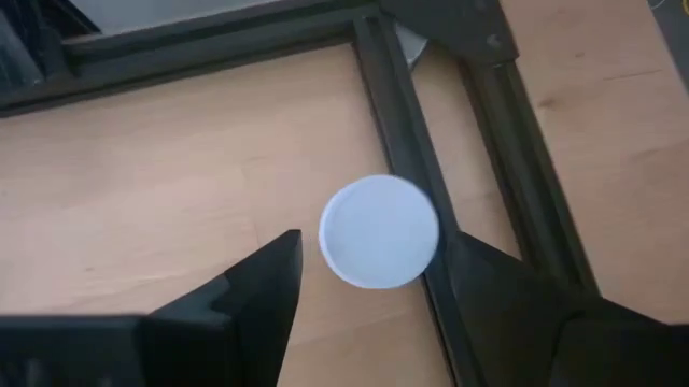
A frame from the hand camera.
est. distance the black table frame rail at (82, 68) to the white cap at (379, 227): 17 cm
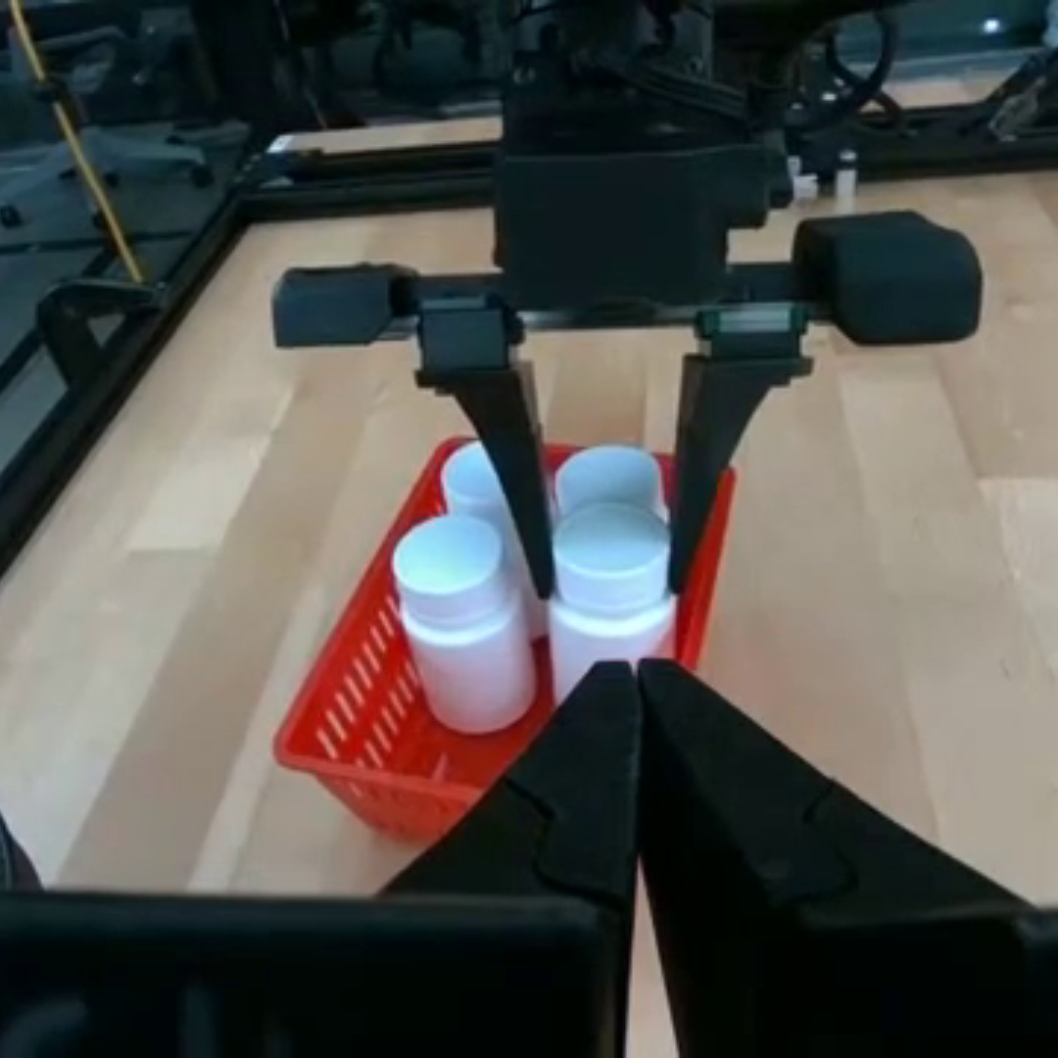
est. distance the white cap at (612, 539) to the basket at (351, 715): 10 cm
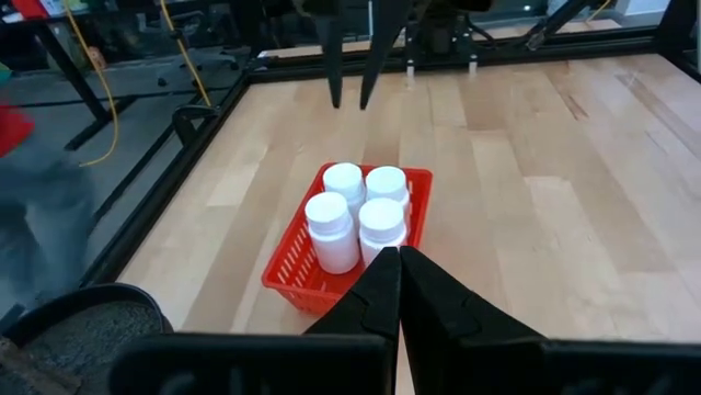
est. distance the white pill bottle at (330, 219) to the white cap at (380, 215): 4 cm
